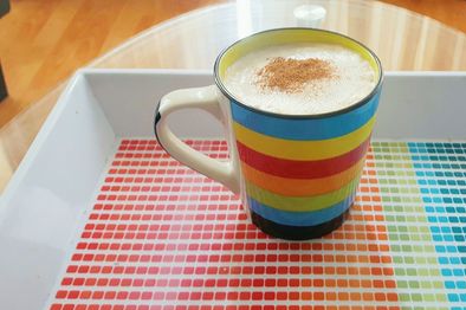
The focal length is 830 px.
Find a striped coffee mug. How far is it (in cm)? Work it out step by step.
Position in the image: (280, 144)
Endpoints: (176, 90), (354, 189)
Span in the image = sqrt((354 - 176)^2 + (189 - 90)^2) = 204 px
Physical span: about 11.1 cm
Depth = focal length * physical span / span in the image = 830 * 11.1 / 204 = 45.2 cm
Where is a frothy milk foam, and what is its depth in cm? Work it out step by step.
Position in the image: (310, 90)
Endpoints: (224, 81), (376, 77)
Span in the image = sqrt((376 - 224)^2 + (81 - 77)^2) = 152 px
Physical span: about 8.5 cm
Depth = focal length * physical span / span in the image = 830 * 8.5 / 152 = 46.4 cm
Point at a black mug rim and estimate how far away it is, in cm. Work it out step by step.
Position in the image: (298, 116)
Endpoints: (214, 76), (381, 82)
Span in the image = sqrt((381 - 214)^2 + (82 - 76)^2) = 167 px
Physical span: about 8.9 cm
Depth = focal length * physical span / span in the image = 830 * 8.9 / 167 = 44.2 cm
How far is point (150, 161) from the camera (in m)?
0.559
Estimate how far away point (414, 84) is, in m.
0.557
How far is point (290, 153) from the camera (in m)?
0.434
